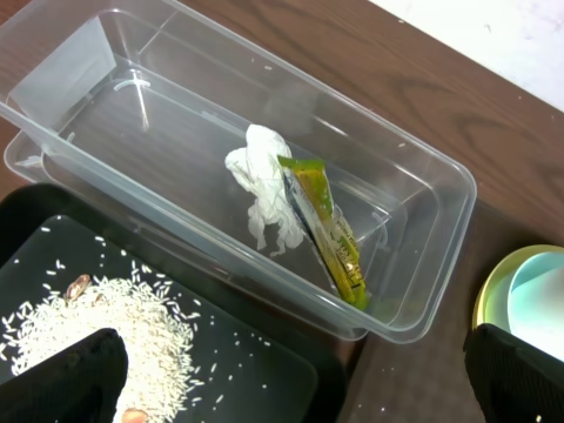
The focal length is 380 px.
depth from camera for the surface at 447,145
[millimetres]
Around 408 millimetres.
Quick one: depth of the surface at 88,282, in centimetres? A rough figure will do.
Its depth is about 29 centimetres.
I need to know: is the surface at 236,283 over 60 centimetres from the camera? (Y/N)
N.
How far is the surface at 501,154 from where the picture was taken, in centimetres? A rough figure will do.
The camera is 42 centimetres from the surface at 501,154.
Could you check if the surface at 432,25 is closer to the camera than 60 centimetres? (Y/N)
Y.
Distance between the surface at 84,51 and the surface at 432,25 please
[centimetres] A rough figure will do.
38 centimetres
